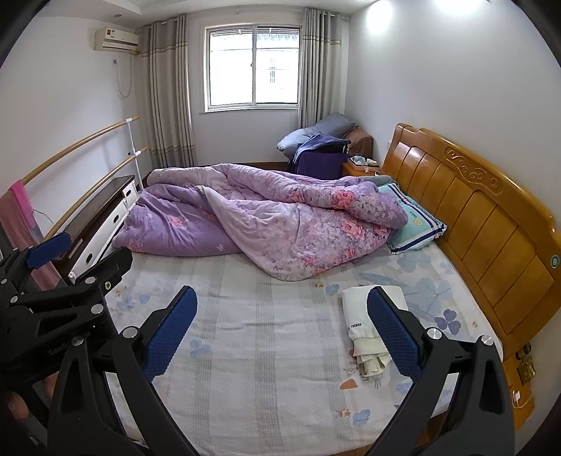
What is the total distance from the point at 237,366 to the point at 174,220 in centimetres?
86.1

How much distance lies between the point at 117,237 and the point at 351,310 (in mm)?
1267

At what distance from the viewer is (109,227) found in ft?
5.504

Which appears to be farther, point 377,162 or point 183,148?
point 183,148

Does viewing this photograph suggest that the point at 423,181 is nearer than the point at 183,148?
Yes

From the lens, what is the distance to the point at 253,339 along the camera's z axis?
711 mm

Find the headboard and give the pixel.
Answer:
(491,225)

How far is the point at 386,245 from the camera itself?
1.142m

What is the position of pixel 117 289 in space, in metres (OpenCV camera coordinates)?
(-0.782, 0.290, 0.788)

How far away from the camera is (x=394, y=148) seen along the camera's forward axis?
1611 millimetres

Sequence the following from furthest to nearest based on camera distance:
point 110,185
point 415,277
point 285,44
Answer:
point 285,44
point 110,185
point 415,277

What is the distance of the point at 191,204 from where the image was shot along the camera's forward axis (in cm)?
123.8

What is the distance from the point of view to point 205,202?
3.920 ft

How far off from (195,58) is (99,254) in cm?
284.3

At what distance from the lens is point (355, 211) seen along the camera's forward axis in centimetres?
101.1

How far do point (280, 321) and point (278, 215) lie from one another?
0.515 metres

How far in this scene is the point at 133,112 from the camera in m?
2.311

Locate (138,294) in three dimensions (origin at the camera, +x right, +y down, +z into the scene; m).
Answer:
(-0.650, 0.301, 0.800)
